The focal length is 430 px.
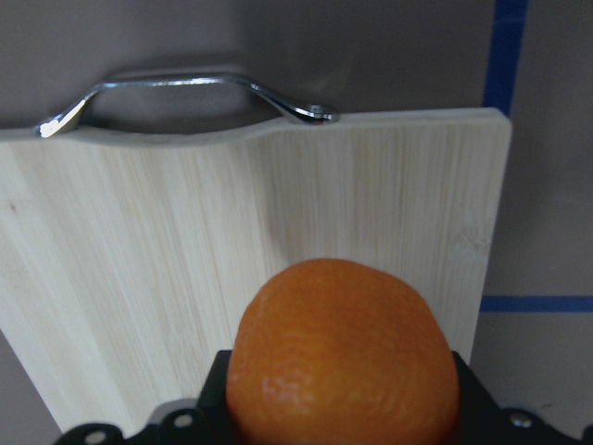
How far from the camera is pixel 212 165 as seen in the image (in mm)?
167

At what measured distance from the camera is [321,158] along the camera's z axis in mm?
160

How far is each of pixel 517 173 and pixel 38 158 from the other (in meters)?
0.190

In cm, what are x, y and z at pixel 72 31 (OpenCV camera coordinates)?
(-8.2, -6.9, 15.4)

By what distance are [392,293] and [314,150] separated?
6.0 centimetres

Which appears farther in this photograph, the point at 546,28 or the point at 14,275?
the point at 14,275

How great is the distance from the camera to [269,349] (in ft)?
0.377

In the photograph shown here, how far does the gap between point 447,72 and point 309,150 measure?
0.179ft

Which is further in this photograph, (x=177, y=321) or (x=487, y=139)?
(x=177, y=321)

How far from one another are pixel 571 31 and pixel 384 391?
4.99 inches

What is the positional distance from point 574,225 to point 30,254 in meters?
0.238

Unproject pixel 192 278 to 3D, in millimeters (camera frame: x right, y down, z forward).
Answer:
(-49, 25, 196)

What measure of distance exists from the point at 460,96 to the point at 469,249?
60 mm

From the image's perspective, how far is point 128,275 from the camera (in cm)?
19.9

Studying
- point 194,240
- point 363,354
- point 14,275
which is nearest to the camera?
point 363,354

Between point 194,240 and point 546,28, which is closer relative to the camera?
point 546,28

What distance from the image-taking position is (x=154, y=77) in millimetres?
159

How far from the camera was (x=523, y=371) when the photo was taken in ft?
0.721

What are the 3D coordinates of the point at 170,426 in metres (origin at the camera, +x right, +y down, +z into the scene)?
(-0.032, 0.050, 0.105)

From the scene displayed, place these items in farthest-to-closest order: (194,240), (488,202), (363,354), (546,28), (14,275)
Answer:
1. (14,275)
2. (194,240)
3. (488,202)
4. (546,28)
5. (363,354)

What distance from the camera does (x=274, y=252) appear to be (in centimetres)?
18.4

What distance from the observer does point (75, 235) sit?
19.1cm

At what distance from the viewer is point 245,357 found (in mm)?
120
